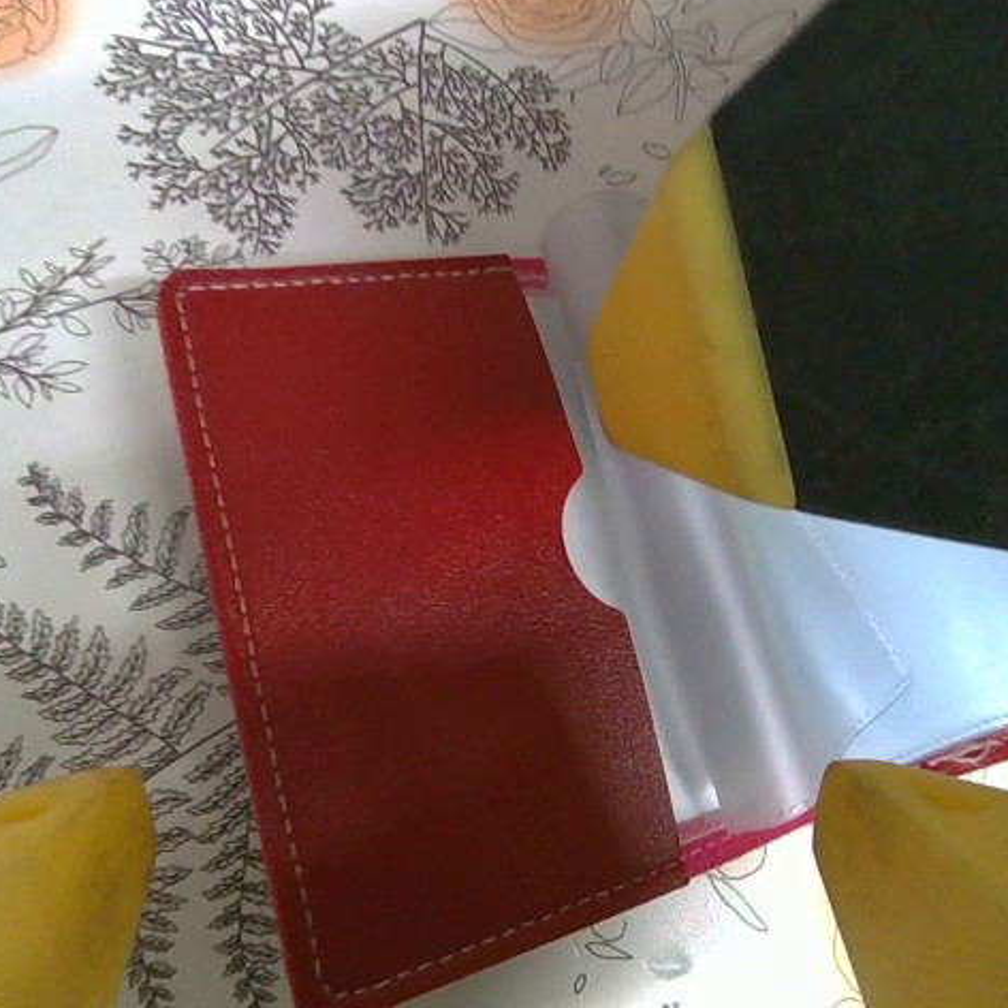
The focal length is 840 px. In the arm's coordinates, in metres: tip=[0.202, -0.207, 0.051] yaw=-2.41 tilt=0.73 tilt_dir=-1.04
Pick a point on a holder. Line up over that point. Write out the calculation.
Holder: at (402, 624)
Going straight down, the gripper lands at: (455, 783)
Error right in the picture ≈ -0.008 m
Error up in the picture ≈ 0.023 m
Picture right, in the arm's axes = (cos(yaw), sin(yaw)) = (cos(-2.41), sin(-2.41)) = (-0.744, -0.668)
Picture up, in the arm's axes = (-sin(yaw), cos(yaw)) = (0.668, -0.744)
Move = error right × picture right + error up × picture up = -0.008 × (-0.744, -0.668) + 0.023 × (0.668, -0.744) = (0.021, -0.012) m
Target = tip + move = (0.202, -0.207) + (0.021, -0.012) = (0.223, -0.219) m
Distance to move = √(0.021² + (-0.012)²) = 0.024 m
Lined up before the move (within 0.02 m)? 0.024 ≥ 0.02, so no
